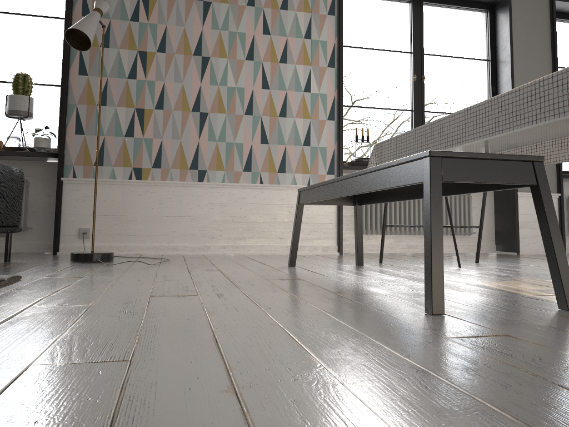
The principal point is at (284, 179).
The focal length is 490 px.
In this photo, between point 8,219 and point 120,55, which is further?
point 120,55

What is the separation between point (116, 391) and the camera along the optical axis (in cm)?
68

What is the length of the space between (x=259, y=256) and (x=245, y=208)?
0.51 meters

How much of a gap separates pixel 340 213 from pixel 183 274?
2.22 m

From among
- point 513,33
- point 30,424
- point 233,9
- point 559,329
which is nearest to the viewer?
point 30,424

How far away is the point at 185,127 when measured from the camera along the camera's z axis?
13.5 ft

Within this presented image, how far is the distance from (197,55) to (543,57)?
3476 millimetres

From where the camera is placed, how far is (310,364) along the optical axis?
825 mm

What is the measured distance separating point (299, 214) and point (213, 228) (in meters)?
1.41

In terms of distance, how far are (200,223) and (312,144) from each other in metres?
1.20

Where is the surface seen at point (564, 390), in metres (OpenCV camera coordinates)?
(0.41, 0.30, 0.71)

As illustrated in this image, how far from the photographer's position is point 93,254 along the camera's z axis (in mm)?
3012

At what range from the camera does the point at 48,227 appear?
13.4 feet

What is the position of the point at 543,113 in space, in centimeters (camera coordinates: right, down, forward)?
(93, -24, 177)

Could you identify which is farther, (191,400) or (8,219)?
(8,219)

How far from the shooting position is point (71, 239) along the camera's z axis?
3.84 meters

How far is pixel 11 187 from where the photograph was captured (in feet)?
8.92

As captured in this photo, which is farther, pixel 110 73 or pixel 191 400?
pixel 110 73

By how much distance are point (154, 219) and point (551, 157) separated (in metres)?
2.88

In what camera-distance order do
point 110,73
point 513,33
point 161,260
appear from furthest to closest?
1. point 513,33
2. point 110,73
3. point 161,260

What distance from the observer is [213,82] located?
422cm

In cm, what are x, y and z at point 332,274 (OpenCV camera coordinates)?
(24, 47, 241)

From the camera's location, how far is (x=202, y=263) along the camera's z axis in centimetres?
304
